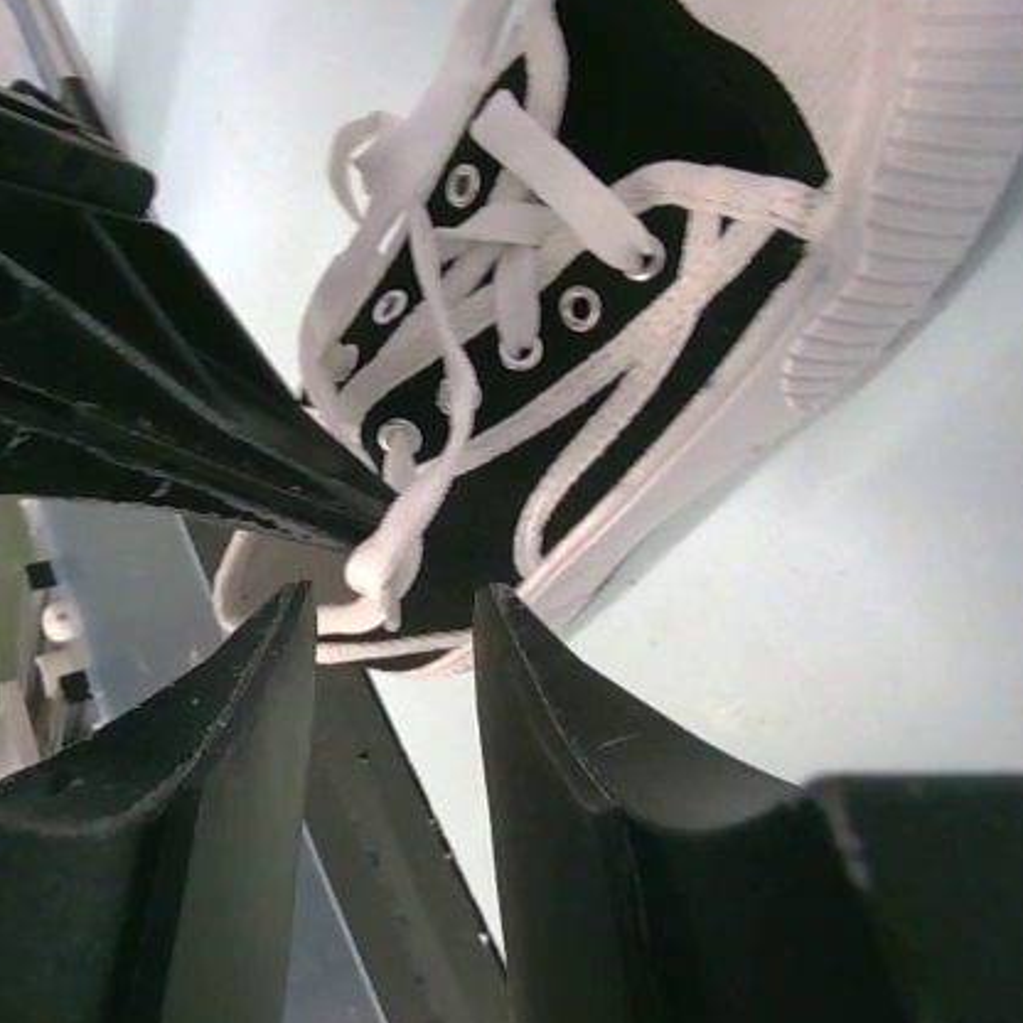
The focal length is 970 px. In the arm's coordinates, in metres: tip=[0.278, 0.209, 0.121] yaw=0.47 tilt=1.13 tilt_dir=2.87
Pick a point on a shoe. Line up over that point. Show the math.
Shoe: pixel (716, 134)
Where the gripper would land: (820, 504)
Offset right in the image: about 0.003 m
Offset up in the image: about 0.072 m
Image right, in the arm's axes = (cos(yaw), sin(yaw)) = (cos(0.47), sin(0.47)) = (0.892, 0.453)
Image up, in the arm's axes = (-sin(yaw), cos(yaw)) = (-0.453, 0.892)
Move = offset right * image right + offset up * image up = 0.003 * (0.892, 0.453) + 0.072 * (-0.453, 0.892) = (-0.030, 0.066) m
New position = tip + move = (0.278, 0.209) + (-0.030, 0.066) = (0.248, 0.275) m
Length of the move = sqrt((-0.030)^2 + 0.066^2) = 0.072 m
Lined up to begin with (within 0.02 m)? 0.072 >= 0.02, so no
